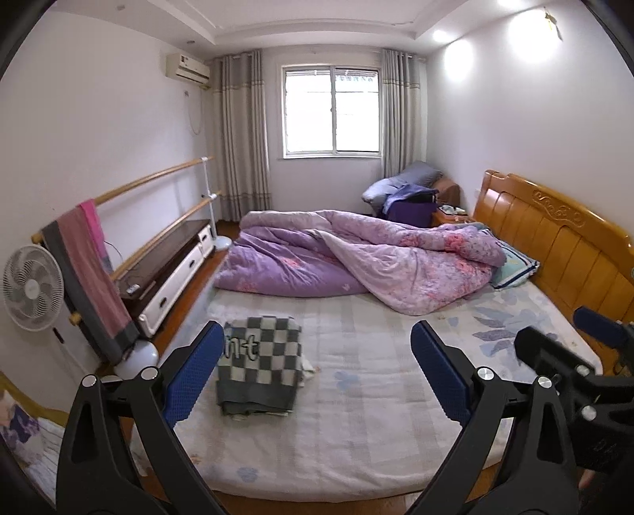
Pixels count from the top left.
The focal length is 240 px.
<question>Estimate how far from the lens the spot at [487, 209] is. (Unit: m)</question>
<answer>1.68 m</answer>
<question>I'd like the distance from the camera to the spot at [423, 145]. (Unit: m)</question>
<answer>3.10 m</answer>
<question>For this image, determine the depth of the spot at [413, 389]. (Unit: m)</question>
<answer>0.69 m</answer>
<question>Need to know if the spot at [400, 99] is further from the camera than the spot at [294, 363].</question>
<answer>Yes</answer>
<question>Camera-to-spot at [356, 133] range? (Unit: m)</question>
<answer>3.17 m</answer>
